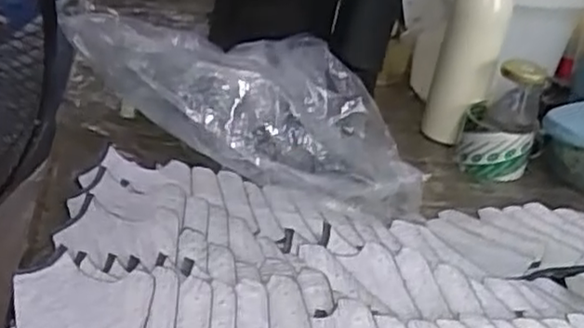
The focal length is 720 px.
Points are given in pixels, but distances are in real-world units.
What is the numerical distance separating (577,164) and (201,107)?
439 mm

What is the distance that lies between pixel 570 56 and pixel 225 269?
67.7 cm

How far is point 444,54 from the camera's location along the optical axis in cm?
82.3

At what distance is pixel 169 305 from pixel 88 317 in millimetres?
59

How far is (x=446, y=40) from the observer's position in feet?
2.643

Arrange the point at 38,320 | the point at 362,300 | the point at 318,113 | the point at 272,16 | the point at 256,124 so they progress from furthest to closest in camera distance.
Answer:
the point at 272,16 → the point at 318,113 → the point at 256,124 → the point at 362,300 → the point at 38,320

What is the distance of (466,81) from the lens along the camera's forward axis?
33.65 inches

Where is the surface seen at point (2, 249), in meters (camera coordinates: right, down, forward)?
(-0.316, 0.093, 0.765)

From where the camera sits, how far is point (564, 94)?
35.81 inches

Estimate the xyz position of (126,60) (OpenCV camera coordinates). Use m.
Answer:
(-0.159, -0.099, 0.680)

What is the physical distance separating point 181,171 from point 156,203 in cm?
7.1

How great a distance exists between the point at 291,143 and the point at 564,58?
1.790ft

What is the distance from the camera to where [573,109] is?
0.815m

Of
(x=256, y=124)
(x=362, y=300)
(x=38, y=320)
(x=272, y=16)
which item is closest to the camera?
(x=38, y=320)

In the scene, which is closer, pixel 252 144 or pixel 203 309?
pixel 203 309

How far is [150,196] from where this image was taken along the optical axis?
65.3cm

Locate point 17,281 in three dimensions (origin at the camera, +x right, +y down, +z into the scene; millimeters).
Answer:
(-209, 89, 533)

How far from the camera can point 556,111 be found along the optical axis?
2.648 feet

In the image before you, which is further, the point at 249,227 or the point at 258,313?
the point at 249,227

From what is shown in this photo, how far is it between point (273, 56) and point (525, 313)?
38.8cm

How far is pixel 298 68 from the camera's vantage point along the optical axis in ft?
2.484

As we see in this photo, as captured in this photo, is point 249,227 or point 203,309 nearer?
point 203,309

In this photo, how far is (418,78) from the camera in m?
1.017
